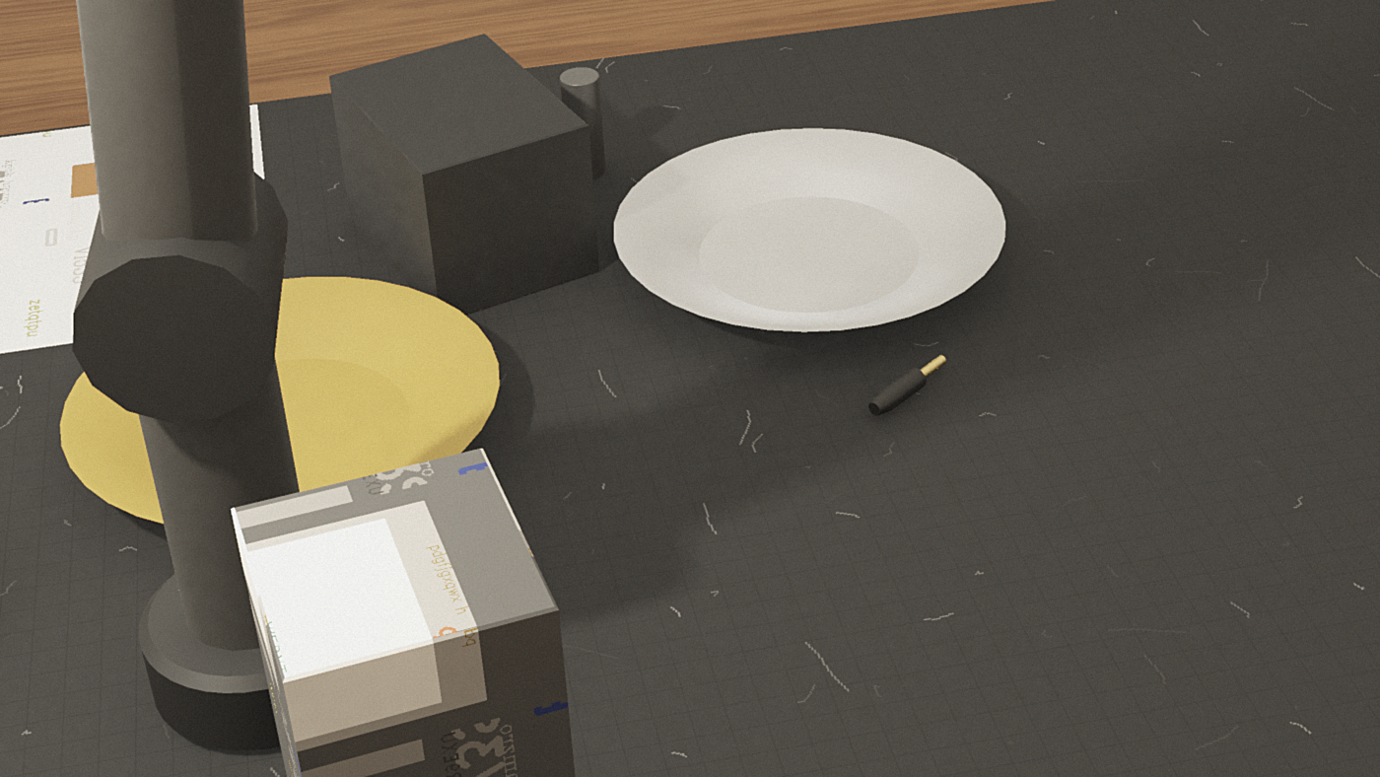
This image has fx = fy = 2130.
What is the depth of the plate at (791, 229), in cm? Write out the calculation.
Physical size ≈ 17.9 cm
Endpoints: (614, 229), (1004, 229)
Size in the image = 1004 − 614 = 390 px
Distance = focal length × physical size / size in the image = 2130 × 17.9 / 390 = 97.8 cm
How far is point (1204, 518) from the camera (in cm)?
83.0
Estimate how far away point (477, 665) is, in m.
0.53
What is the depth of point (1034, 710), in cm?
74.7
